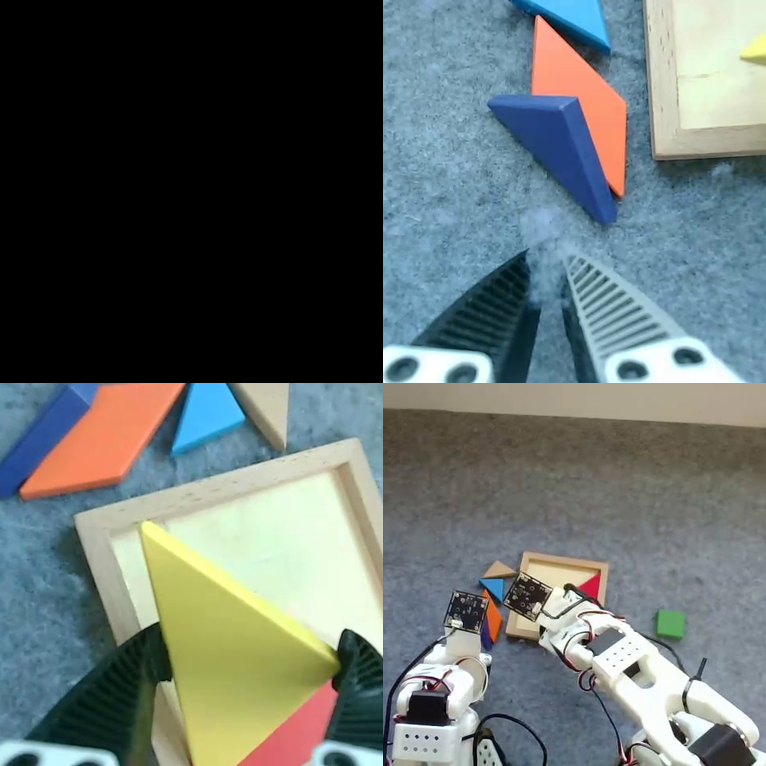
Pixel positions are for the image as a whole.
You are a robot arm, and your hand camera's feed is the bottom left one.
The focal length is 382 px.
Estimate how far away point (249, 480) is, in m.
0.151
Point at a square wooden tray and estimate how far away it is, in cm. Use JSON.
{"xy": [222, 482], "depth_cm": 14.8}
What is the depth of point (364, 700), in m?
0.088
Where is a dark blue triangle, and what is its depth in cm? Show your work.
Position in the image: (43, 430)
Opposite edges: (36, 417), (62, 437)
Apparent size = √((62 - 36)² + (437 - 417)²) = 33 px
Physical size ≈ 1.0 cm
Depth = focal length · physical size / apparent size = 382 · 1.0 / 33 = 11.6 cm
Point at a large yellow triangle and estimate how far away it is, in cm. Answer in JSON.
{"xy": [222, 652], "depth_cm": 10.6}
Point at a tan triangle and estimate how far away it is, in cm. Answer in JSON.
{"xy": [261, 391], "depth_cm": 15.8}
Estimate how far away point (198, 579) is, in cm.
9.5
